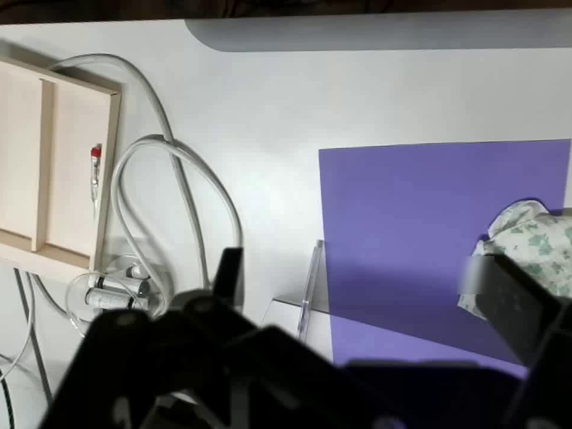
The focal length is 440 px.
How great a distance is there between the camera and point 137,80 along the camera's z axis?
1.744ft

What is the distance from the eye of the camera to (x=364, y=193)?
516 mm

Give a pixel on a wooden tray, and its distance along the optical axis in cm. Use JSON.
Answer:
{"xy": [44, 161], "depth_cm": 58.5}

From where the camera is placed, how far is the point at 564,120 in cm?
44.3

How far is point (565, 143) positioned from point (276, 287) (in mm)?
373

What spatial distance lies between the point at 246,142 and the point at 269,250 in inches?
5.68

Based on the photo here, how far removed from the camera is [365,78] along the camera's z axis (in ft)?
1.548

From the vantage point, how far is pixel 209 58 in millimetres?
503

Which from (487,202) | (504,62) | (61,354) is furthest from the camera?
(61,354)

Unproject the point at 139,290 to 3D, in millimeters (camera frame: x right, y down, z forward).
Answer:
(-201, 104, 595)

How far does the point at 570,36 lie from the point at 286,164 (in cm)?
30.9

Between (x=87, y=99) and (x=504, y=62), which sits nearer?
(x=504, y=62)

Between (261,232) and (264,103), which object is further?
(261,232)

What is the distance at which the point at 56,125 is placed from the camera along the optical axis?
572 millimetres

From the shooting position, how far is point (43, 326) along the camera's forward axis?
73.1cm

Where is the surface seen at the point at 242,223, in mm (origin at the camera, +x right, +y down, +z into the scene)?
(-56, 12, 569)

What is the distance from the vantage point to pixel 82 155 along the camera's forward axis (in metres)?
0.578

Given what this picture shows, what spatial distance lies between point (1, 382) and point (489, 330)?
83.9 cm
